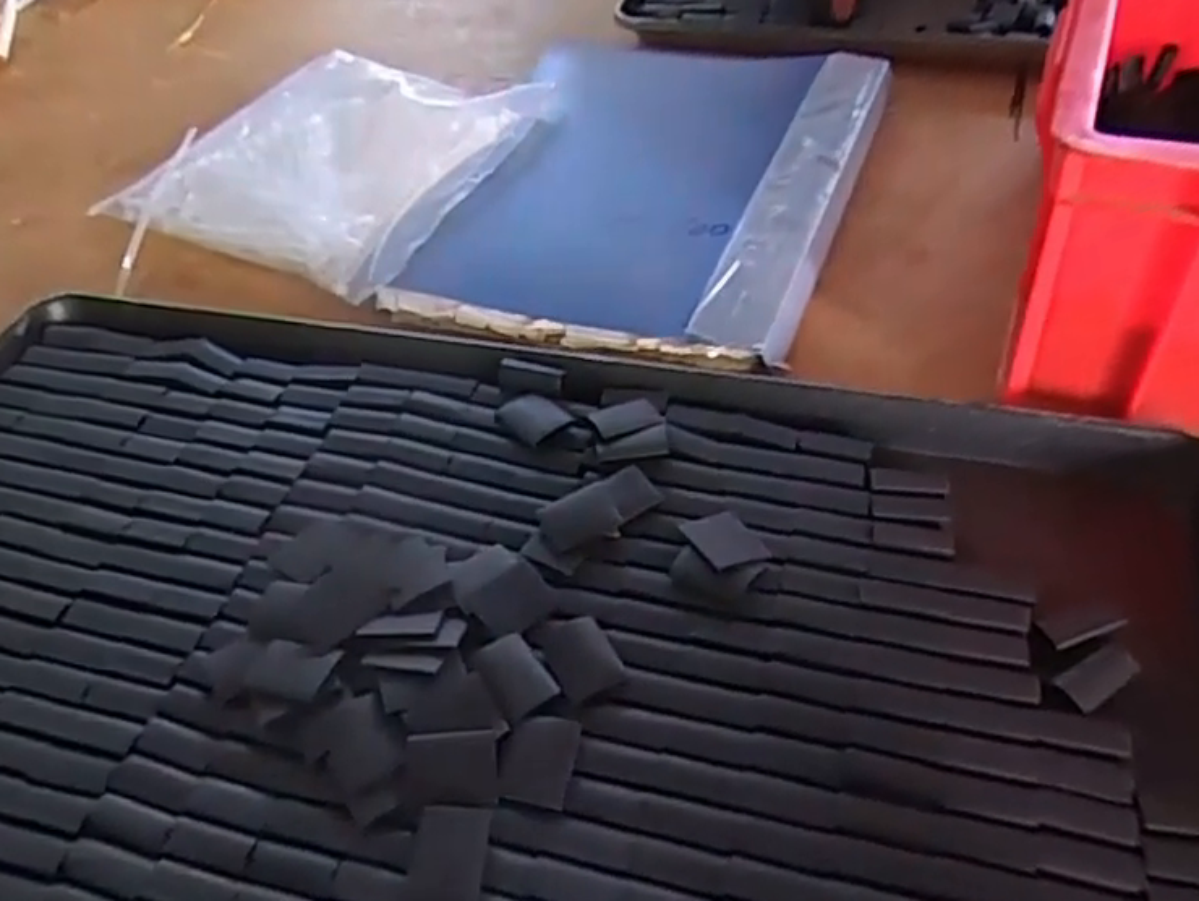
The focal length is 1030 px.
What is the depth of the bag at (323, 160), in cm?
65.5
